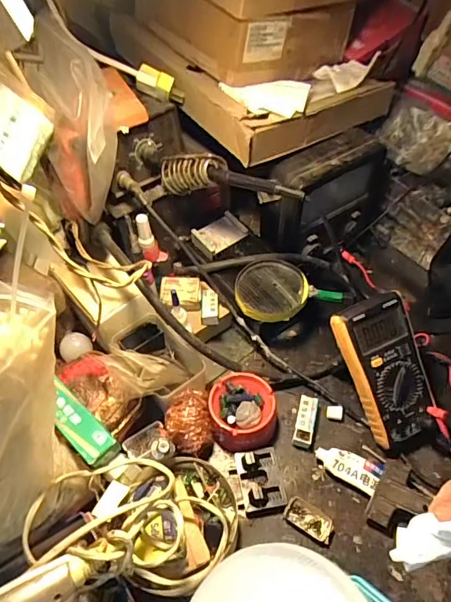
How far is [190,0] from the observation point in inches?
22.95

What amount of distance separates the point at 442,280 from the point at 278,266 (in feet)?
0.773

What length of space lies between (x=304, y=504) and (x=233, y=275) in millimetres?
304

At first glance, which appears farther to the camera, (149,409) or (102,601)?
(149,409)

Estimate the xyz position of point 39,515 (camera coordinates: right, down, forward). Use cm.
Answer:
(-17.0, 19.7, 37.8)

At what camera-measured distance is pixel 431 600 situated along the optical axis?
41.6 centimetres

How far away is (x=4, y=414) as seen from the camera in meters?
0.285

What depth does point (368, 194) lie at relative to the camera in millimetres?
639

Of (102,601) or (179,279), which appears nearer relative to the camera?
(102,601)

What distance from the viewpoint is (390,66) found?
0.672m

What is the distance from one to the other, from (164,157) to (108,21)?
30.5cm

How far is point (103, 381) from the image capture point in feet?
1.667

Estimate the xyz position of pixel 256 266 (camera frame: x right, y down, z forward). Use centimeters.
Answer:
(4.2, -4.5, 60.1)

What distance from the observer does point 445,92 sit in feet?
2.401

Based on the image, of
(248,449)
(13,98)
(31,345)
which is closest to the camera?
(31,345)

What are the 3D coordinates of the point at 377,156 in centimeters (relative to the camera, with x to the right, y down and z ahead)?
(19.7, -18.6, 59.1)

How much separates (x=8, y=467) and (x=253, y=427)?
0.854 feet

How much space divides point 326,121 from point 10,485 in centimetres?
53.1

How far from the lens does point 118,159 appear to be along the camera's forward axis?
0.559 meters

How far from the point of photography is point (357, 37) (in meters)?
0.629

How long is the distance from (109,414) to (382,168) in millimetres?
487

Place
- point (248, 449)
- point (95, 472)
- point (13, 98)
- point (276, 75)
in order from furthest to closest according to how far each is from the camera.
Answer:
point (276, 75) → point (248, 449) → point (95, 472) → point (13, 98)

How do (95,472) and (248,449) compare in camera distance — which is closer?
(95,472)
